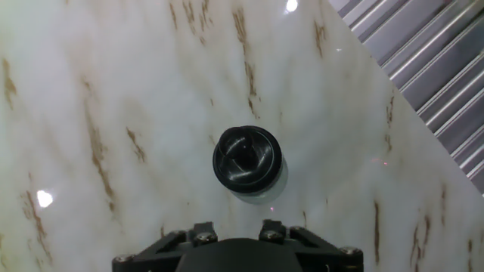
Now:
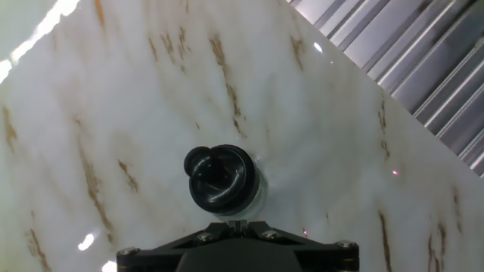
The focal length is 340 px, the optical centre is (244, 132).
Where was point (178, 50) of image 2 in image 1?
[199, 20]
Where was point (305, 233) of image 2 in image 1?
[305, 216]
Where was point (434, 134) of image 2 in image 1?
[433, 132]
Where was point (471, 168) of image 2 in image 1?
[460, 168]
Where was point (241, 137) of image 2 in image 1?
[254, 118]
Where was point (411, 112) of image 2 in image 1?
[416, 110]
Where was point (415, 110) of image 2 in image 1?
[419, 108]
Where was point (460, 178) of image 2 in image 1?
[450, 176]
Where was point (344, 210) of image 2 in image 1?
[343, 196]
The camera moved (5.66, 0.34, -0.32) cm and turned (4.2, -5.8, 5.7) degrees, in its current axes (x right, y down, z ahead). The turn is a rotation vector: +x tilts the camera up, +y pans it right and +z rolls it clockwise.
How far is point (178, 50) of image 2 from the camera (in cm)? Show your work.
Same point in image 1: (199, 20)
Lens distortion: small
Without the rotation = (199, 20) rotated by (-4.2, 5.8, -5.7) degrees = (225, 51)
Parallax in x = 225 - 178 = 47 px
Pixels from centre = 225 - 244 = -19 px
Depth = (focal length · move right - pixels from centre · move ahead) / parallax = (340 · 5.66 - (-19) · (-0.32)) / 47 = (1924.4 - 6.08) / 47 = 1918.32 / 47 = 40.8 cm
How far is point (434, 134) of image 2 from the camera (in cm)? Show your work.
Same point in image 1: (433, 132)
Lens distortion: small
Without the rotation = (433, 132) rotated by (-4.2, 5.8, -5.7) degrees = (481, 136)
Parallax in x = 481 - 434 = 47 px
Pixels from centre = 481 - 244 = 237 px
Depth = (focal length · move right - pixels from centre · move ahead) / parallax = (340 · 5.66 - 237 · (-0.32)) / 47 = (1924.4 - (-75.84)) / 47 = 2000.24 / 47 = 42.6 cm
